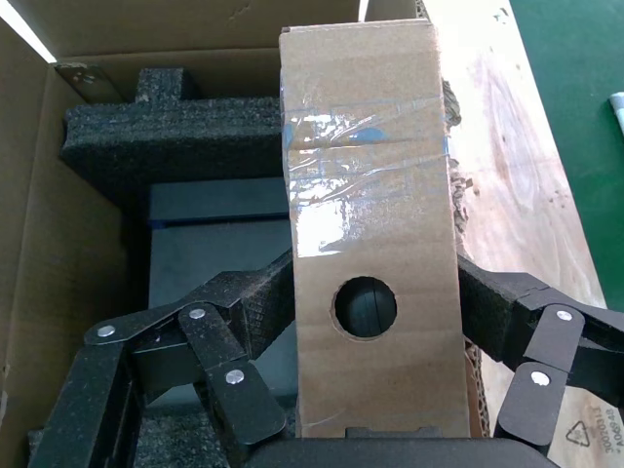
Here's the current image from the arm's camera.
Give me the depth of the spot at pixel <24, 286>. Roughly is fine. 35 cm
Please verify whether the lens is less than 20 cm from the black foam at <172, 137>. nope
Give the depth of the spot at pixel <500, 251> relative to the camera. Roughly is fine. 103 cm
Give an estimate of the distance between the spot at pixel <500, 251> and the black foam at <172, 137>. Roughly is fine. 89 cm
